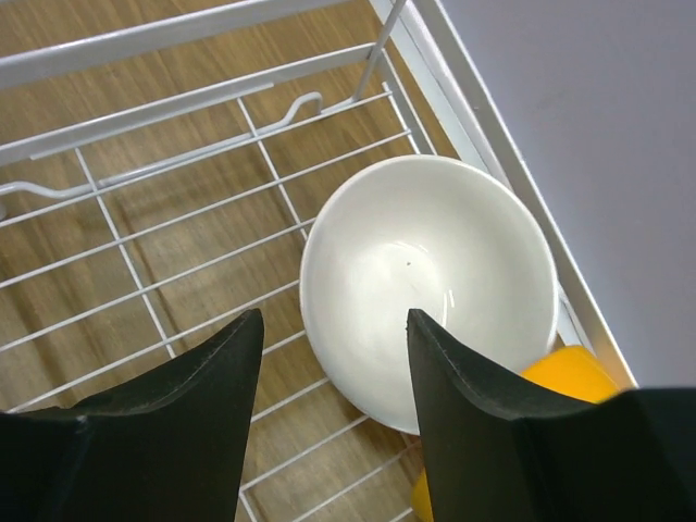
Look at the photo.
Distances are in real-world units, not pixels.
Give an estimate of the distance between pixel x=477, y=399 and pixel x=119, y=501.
5.8 centimetres
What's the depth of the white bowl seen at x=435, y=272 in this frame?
22.9 centimetres
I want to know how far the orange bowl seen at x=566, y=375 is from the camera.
17.0 centimetres
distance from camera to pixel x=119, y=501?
6.2 centimetres
